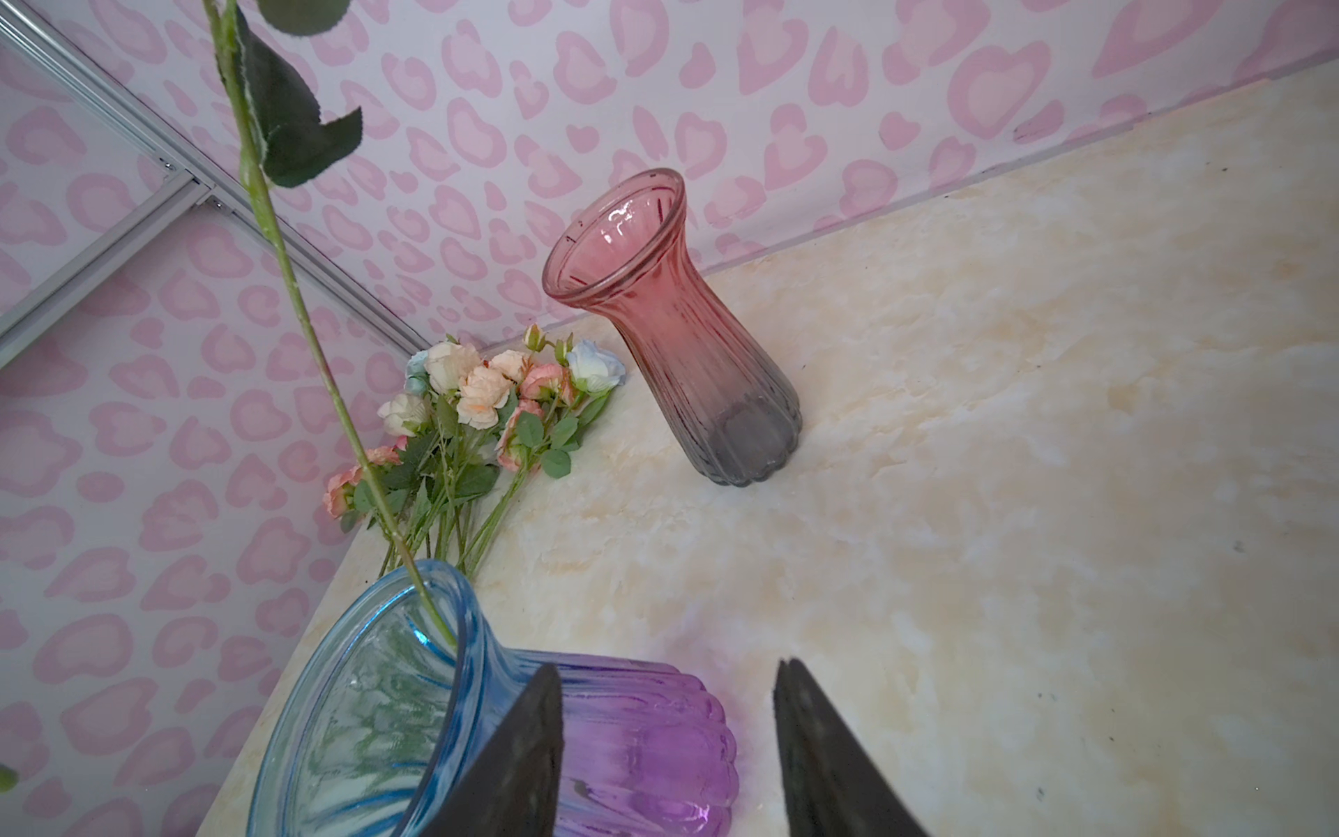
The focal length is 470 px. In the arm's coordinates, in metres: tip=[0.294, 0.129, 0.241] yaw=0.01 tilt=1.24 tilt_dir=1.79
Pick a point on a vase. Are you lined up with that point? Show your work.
Vase: at (621, 271)
Going straight down, the gripper lands at: (890, 786)
Gap right in the picture ≈ -0.032 m
Gap up in the picture ≈ 0.185 m
Picture right, in the arm's axes = (cos(yaw), sin(yaw)) = (cos(0.01), sin(0.01)) = (1.000, 0.010)
Picture up, in the arm's axes = (-sin(yaw), cos(yaw)) = (-0.010, 1.000)
Move = gap right × picture right + gap up × picture up = -0.032 × (1.000, 0.010) + 0.185 × (-0.010, 1.000) = (-0.034, 0.185) m
New position = tip + move = (0.294, 0.129) + (-0.034, 0.185) = (0.260, 0.314) m
Length of the move = √((-0.034)² + 0.185²) = 0.188 m
Lined up (within 0.02 m)? 0.188 ≥ 0.02, so no
